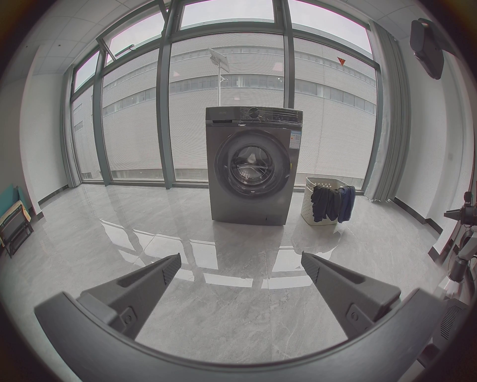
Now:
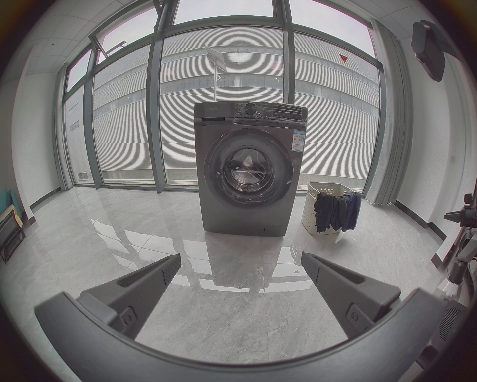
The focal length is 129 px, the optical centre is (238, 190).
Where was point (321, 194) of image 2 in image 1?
[317, 187]
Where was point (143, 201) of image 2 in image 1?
[153, 196]
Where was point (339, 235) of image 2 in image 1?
[336, 227]
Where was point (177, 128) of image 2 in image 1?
[183, 128]
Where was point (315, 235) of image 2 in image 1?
[312, 226]
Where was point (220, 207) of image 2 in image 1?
[227, 198]
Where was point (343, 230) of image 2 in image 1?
[340, 221]
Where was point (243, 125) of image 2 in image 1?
[248, 126]
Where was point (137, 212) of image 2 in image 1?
[147, 206]
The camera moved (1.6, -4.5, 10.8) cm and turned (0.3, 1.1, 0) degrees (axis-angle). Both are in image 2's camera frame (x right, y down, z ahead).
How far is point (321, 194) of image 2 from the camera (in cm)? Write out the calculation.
In image 1: (317, 187)
Lens distortion: too large to triangulate
Estimated depth ≈ 74.4 cm
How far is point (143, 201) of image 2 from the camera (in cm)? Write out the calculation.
In image 1: (153, 196)
Lens distortion: too large to triangulate
Estimated depth ≈ 128.2 cm
